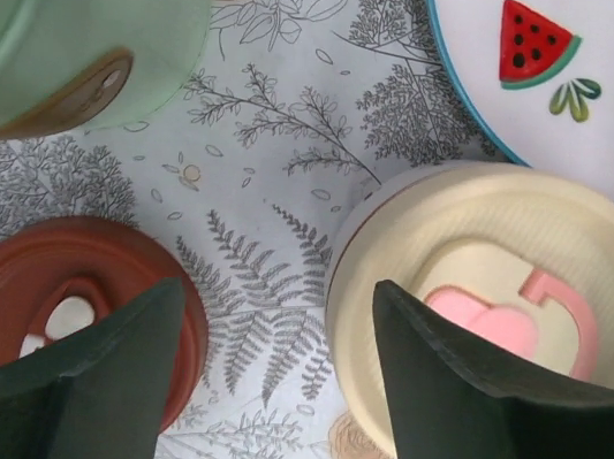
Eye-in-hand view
To center on the cream-lidded bowl seen at (x=525, y=257), the arm must translate right.
Counting only the direction the gripper points, the red lid seen at (x=81, y=257) is ahead of the jaw tips by 46 millimetres.
Aligning the TCP with the red lid seen at (x=81, y=257) requires a shift to the left.
Moving straight along its axis, the tool tip reaches the level of the cream-lidded bowl seen at (x=525, y=257) after 15 millimetres.
